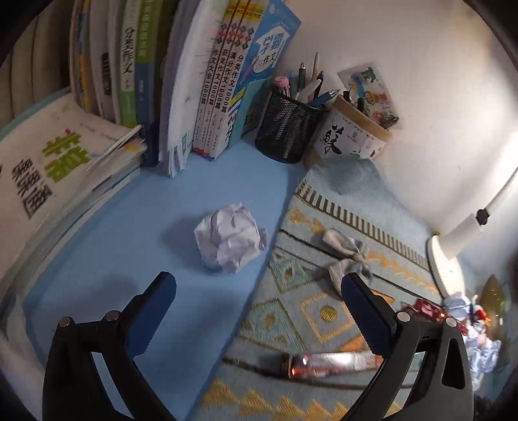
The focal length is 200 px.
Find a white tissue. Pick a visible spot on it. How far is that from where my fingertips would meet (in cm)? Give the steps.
Where the fingertips would meet: pixel (256, 267), depth ≈ 13.1 cm
White tissue: pixel (229, 239), depth ≈ 13.3 cm
Ahead = object depth - fingertip depth = 13.3 - 13.1 = 0.2 cm
Right of the fingertips ≈ -1.8 cm
Down from the fingertips ≈ -1.9 cm
Distance = sqrt(ahead^2 + right^2 + down^2) = sqrt(0.2^2 + (-1.8)^2 + (-1.9)^2) = 2.6 cm
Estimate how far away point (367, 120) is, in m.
0.192
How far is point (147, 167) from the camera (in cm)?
20.2
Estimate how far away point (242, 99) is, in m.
0.207
